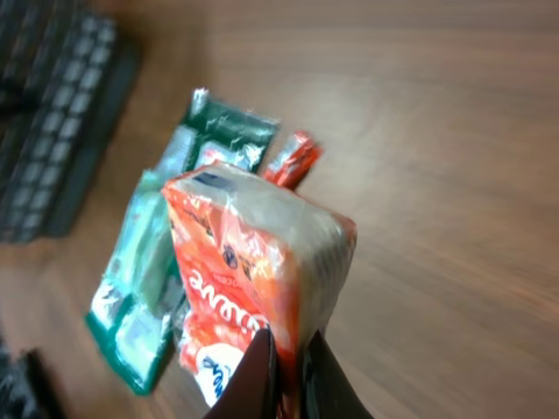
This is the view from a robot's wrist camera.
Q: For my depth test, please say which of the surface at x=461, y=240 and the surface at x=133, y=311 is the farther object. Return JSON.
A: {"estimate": "surface at x=133, y=311"}
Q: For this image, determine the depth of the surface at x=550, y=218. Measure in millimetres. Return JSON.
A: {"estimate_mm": 195}
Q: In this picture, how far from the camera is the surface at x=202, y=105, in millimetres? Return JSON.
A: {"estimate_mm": 403}
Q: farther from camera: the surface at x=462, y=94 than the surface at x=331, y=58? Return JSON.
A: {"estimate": false}
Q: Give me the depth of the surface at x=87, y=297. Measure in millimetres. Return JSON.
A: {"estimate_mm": 491}
